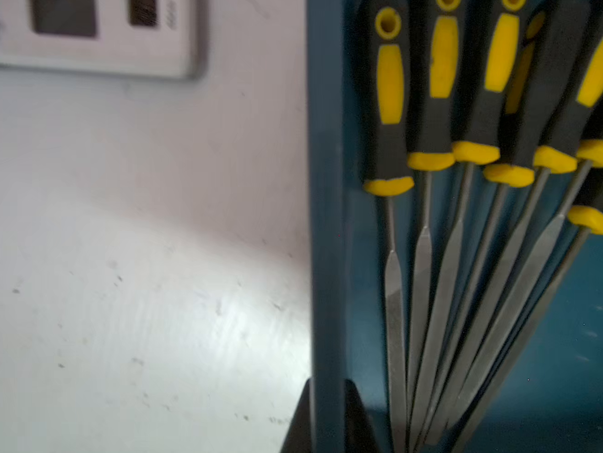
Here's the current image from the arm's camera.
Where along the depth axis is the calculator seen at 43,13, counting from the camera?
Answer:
Around 0.112 meters.
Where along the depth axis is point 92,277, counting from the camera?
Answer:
Around 0.141 meters.
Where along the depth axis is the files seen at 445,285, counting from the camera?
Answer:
Around 0.120 meters.
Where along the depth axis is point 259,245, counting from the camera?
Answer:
Around 0.136 meters.
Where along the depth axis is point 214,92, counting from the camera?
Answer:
Around 0.124 meters.
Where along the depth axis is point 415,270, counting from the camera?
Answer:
Around 0.120 meters.
